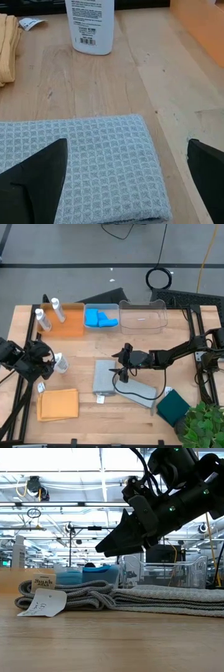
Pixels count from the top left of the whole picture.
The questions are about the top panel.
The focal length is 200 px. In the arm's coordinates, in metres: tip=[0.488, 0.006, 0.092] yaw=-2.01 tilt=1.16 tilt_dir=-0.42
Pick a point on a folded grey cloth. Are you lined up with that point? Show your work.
Folded grey cloth: pixel (96, 165)
Going straight down, the gripper lands at: (127, 197)
Gap right in the image ~ -0.024 m
Gap up in the image ~ 0.028 m
Image right, in the arm's axes = (cos(yaw), sin(yaw)) = (cos(-2.01), sin(-2.01)) = (-0.425, -0.905)
Image up, in the arm's axes = (-sin(yaw), cos(yaw)) = (0.905, -0.425)
Move = gap right * image right + gap up * image up = -0.024 * (-0.425, -0.905) + 0.028 * (0.905, -0.425) = (0.036, 0.010) m
Goal = tip + move = (0.488, 0.006) + (0.036, 0.010) = (0.524, 0.016) m
Length of the move = sqrt(0.036**2 + 0.010**2) = 0.037 m
Lined up (within 0.02 m)? 0.037 >= 0.02, so no
